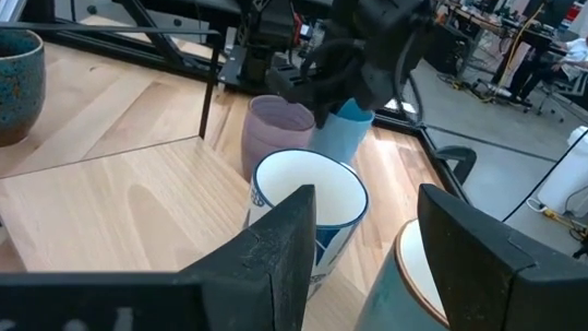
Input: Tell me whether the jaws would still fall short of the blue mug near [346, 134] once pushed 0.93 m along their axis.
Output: no
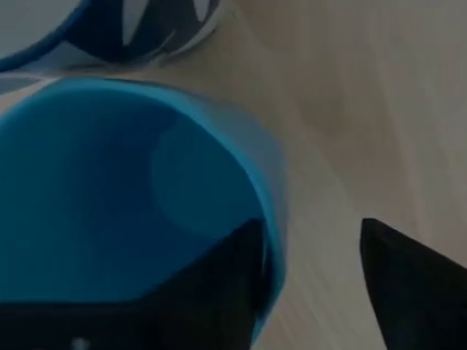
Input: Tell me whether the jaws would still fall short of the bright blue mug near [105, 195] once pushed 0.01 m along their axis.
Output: yes
